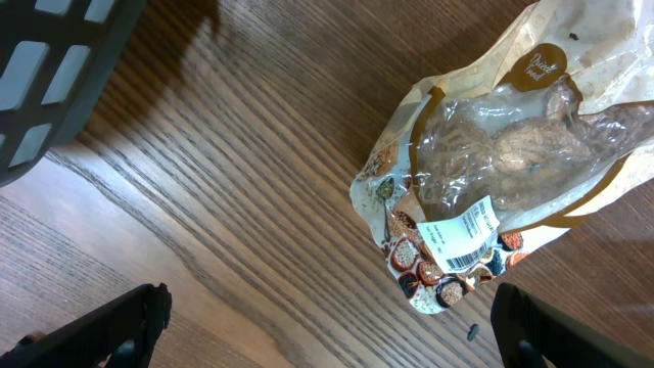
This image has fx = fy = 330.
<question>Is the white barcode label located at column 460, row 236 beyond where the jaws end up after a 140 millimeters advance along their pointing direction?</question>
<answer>No</answer>
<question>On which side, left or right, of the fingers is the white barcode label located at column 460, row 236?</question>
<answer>Right for the white barcode label located at column 460, row 236.</answer>
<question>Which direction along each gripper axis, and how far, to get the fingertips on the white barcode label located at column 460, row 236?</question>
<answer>It's 70 millimeters right, 29 millimeters down and 73 millimeters forward.</answer>
